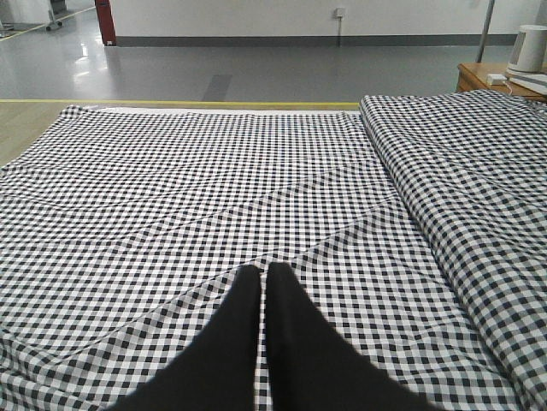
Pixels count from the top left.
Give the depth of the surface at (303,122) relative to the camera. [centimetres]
Maybe 140 cm.
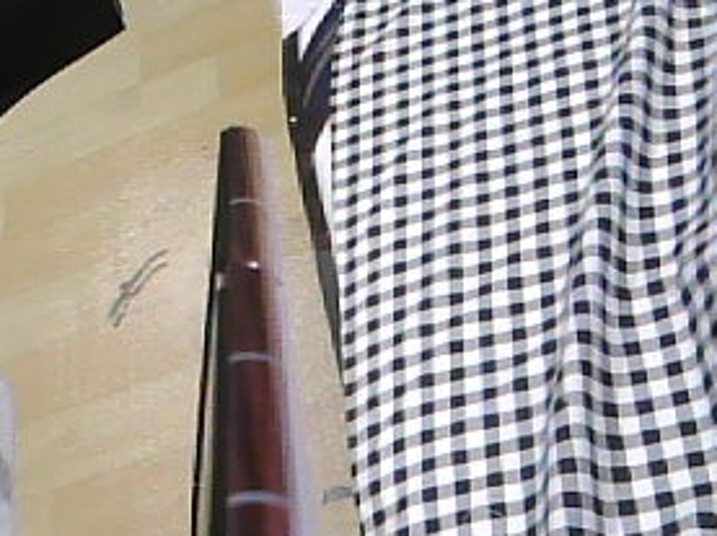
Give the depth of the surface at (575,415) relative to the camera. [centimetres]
Maybe 73 cm.
